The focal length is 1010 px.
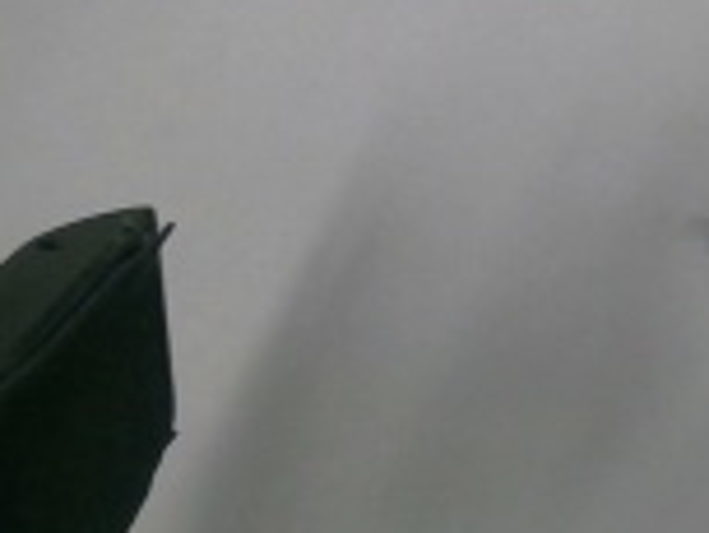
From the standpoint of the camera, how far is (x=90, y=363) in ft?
0.260

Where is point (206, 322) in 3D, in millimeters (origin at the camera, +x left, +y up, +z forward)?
(20, -7, 140)

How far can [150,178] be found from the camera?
0.461ft

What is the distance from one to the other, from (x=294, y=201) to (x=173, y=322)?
23 millimetres

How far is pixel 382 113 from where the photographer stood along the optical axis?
5.37 inches

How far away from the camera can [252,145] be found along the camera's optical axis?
13.9cm

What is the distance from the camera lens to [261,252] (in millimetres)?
139

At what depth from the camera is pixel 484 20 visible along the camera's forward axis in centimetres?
13.5

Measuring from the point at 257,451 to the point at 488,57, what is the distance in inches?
2.44

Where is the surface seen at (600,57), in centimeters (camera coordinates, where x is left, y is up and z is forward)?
(-3.4, 2.8, 13.3)

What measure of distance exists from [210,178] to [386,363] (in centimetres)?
3.5

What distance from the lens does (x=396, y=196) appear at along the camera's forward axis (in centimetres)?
13.6

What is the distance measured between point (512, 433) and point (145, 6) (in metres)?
0.077

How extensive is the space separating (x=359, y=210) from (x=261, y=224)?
1.3 centimetres

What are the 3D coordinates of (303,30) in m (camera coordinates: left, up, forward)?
(0.007, 0.033, 0.138)

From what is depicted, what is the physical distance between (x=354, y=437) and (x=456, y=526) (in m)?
0.018

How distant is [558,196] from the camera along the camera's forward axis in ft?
0.439

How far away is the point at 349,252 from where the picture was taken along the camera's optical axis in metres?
0.137
